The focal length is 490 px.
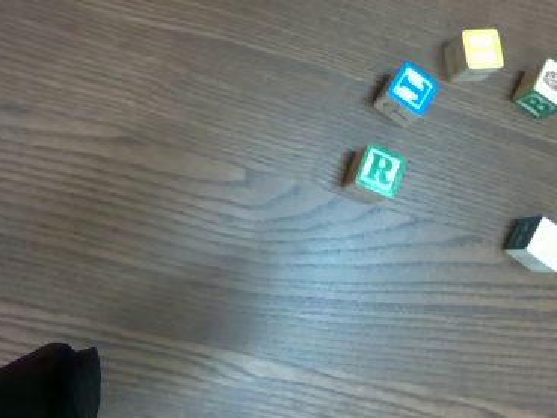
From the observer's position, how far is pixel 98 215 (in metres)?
0.332

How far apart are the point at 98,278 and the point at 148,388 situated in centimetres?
7.8

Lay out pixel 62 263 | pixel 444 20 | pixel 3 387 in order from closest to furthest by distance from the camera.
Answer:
pixel 3 387, pixel 62 263, pixel 444 20

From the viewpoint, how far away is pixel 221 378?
332mm

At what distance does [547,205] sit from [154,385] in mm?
322

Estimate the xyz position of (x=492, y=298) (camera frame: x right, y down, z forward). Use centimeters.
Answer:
(16.4, 6.8, 36.4)

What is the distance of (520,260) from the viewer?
0.365 meters

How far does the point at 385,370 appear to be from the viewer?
0.347m

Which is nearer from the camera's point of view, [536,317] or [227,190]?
[227,190]

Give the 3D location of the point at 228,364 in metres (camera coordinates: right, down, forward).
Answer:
(-0.033, 0.104, 0.333)

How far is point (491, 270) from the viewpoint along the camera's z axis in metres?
0.366

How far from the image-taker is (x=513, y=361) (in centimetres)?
36.1

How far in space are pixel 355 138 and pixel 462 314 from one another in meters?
0.155

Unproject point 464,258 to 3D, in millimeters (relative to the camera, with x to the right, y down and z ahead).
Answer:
(141, 38, 364)

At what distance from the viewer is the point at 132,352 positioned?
32.6cm

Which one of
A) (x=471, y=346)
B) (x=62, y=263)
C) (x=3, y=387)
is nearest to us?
(x=3, y=387)

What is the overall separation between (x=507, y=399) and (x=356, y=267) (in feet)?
0.505

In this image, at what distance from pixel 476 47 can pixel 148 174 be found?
0.252 meters

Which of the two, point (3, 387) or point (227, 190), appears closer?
point (3, 387)

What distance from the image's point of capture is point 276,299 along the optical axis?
0.342 metres

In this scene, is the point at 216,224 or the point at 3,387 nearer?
the point at 3,387

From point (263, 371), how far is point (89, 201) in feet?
0.531

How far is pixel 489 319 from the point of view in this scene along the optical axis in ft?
1.188
